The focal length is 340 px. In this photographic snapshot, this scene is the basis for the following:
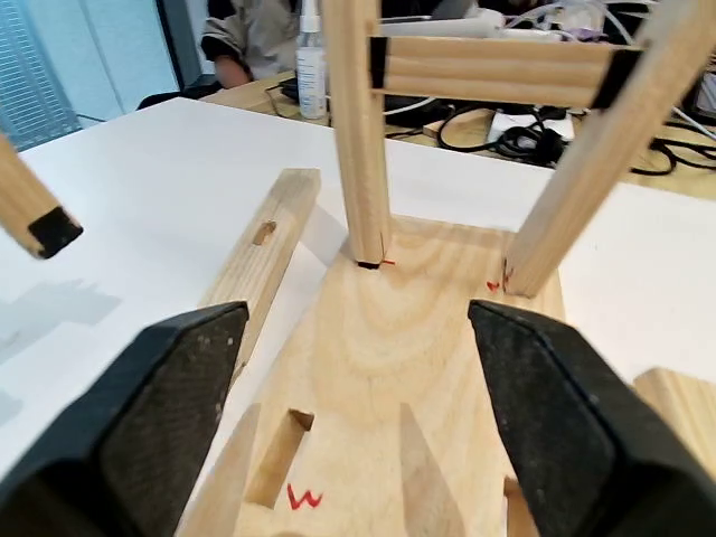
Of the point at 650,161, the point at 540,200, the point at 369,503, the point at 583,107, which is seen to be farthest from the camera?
the point at 650,161

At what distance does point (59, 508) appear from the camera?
0.150 ft

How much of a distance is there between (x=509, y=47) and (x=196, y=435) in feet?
0.605

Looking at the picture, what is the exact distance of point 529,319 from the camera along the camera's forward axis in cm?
7.7

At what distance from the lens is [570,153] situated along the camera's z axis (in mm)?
168

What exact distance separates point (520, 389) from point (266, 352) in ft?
0.497

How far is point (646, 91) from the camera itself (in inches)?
5.09

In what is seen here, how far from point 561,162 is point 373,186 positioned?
9.7cm

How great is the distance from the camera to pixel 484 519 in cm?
11.6

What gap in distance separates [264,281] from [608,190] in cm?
18.5

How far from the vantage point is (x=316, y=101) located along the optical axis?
1.622 feet

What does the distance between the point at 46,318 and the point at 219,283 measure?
0.389 ft

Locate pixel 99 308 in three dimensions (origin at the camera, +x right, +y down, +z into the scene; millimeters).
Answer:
(-171, 13, 226)

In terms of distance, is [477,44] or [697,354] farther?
[697,354]

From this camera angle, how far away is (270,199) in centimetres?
28.4

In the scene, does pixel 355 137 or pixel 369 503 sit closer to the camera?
pixel 369 503

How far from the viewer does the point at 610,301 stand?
0.720ft

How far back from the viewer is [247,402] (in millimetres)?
175

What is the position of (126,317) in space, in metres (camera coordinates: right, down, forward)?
(-0.148, 0.018, 0.220)

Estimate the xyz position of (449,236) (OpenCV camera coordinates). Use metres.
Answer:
(0.063, -0.036, 0.232)

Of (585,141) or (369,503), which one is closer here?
(369,503)

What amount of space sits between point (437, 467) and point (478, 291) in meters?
0.101

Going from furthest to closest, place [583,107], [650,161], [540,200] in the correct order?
[650,161], [540,200], [583,107]
